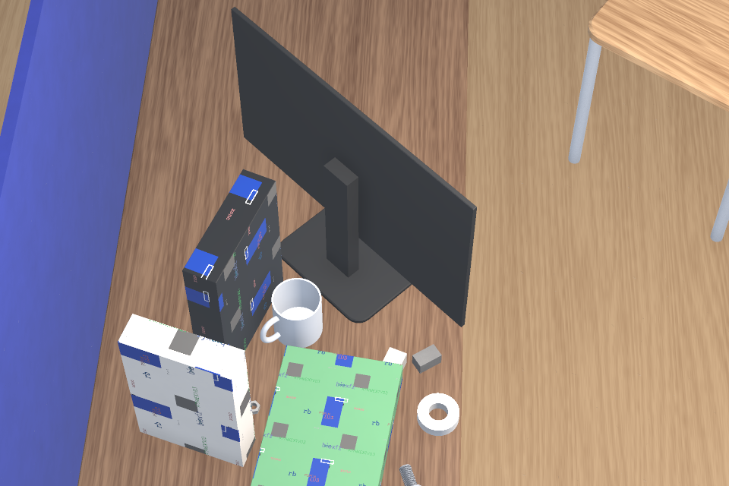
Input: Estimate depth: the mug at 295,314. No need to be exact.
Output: about 2.7 meters
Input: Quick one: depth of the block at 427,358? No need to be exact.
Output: about 2.6 meters
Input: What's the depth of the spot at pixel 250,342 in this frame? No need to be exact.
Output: about 2.7 meters
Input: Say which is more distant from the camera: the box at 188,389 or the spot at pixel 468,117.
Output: the spot at pixel 468,117
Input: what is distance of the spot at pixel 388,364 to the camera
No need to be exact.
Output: about 2.6 meters
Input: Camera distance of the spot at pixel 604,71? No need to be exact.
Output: about 3.9 meters
